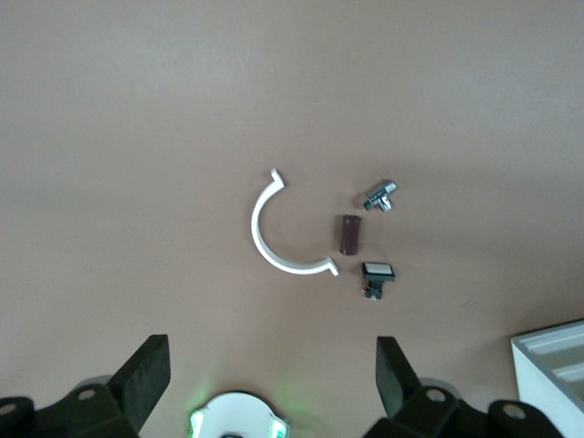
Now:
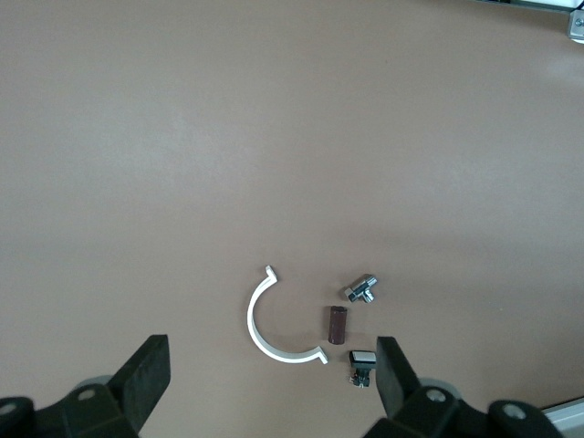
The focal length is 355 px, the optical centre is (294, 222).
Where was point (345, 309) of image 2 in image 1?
[359, 218]
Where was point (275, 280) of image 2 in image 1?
[281, 185]
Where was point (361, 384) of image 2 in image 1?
[373, 296]
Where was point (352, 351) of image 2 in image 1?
[365, 263]
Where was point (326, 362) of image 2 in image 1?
[336, 274]
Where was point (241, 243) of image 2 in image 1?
[243, 142]
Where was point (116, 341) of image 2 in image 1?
[115, 250]
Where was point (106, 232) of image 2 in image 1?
[90, 130]
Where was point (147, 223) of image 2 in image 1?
[135, 119]
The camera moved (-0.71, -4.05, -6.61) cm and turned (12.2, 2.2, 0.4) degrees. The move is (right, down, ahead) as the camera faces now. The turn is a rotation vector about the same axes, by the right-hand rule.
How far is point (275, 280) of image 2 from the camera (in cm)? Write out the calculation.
Same point in image 1: (281, 185)
Lens distortion: small
With the camera's turn undone = (281, 185) rotated by (-12.2, -2.2, -0.4) degrees = (267, 261)
Disparity in y = 261 - 280 = -19 px
Pixels from centre = 261 - 222 = 39 px
Depth = (focal length * move down - pixels from centre * move ahead) / disparity = (355 * (-4.05) - 39 * (-6.61)) / (-19) = (-1437.75 - (-257.79)) / (-19) = -1179.96 / (-19) = 62.1 cm
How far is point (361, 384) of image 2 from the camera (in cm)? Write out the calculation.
Same point in image 1: (373, 296)
Lens distortion: small
With the camera's turn undone = (373, 296) rotated by (-12.2, -2.2, -0.4) degrees = (365, 378)
Disparity in y = 378 - 384 = -6 px, too small to triangulate
Depth: about 63.4 cm
